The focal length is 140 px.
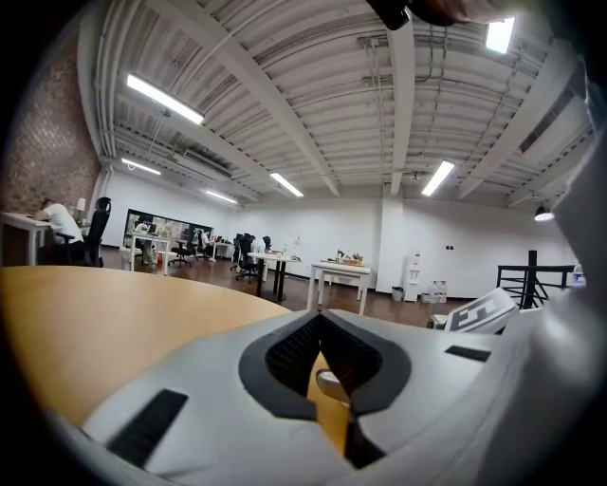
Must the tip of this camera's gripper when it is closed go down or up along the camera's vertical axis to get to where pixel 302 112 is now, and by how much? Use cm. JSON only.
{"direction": "up", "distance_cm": 190.2}

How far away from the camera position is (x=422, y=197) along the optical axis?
9.797 ft

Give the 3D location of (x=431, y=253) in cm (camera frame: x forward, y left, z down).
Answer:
(286.1, -294.5, 33.3)

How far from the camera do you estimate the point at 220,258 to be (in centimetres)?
468.3

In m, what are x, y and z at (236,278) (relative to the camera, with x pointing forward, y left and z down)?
(2.915, 1.626, 0.853)

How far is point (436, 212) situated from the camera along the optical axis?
9.374 feet

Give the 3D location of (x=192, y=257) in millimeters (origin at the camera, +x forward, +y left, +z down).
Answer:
(3962, 3928, 583)

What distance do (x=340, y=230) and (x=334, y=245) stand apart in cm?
45.4

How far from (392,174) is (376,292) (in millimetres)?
2759

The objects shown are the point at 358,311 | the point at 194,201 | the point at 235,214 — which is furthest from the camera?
the point at 235,214

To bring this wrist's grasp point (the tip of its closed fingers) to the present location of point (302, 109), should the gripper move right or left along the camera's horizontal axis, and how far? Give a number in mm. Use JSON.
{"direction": "left", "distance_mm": 119}

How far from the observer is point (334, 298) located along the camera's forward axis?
257.3 centimetres

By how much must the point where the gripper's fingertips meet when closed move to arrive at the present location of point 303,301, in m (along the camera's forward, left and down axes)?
(2.143, 0.105, 0.959)

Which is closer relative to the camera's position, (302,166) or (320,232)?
(302,166)

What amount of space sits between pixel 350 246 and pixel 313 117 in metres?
2.99

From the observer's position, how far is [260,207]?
4.82m

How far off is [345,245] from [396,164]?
2276 mm

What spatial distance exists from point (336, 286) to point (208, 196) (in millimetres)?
5018

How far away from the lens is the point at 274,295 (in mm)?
2274

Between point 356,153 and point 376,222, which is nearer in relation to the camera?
point 356,153

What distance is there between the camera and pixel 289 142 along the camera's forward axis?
2.34 meters

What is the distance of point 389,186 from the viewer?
3.27m

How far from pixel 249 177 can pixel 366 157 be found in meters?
3.19

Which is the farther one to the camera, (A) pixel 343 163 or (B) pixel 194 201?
(B) pixel 194 201

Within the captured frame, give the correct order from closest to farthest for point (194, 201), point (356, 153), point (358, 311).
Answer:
point (358, 311)
point (356, 153)
point (194, 201)

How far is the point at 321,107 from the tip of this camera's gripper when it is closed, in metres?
2.37

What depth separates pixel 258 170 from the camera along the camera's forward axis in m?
3.17
